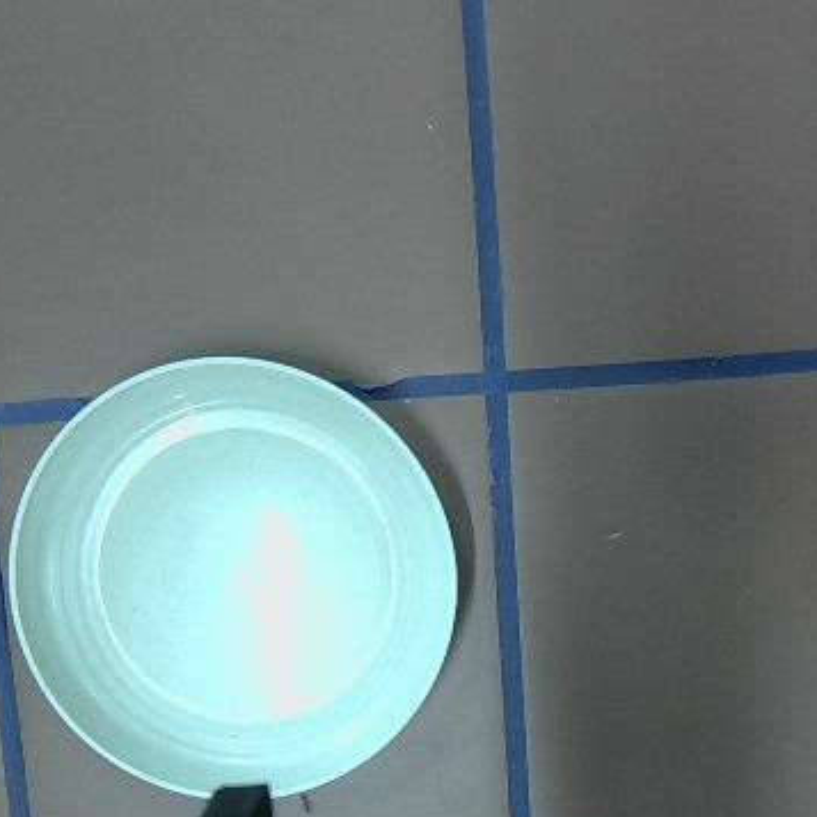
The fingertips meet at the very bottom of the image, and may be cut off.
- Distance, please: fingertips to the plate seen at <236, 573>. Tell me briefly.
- 359mm from the fingertips.
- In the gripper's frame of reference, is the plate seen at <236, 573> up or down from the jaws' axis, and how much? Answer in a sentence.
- Move 42mm down.
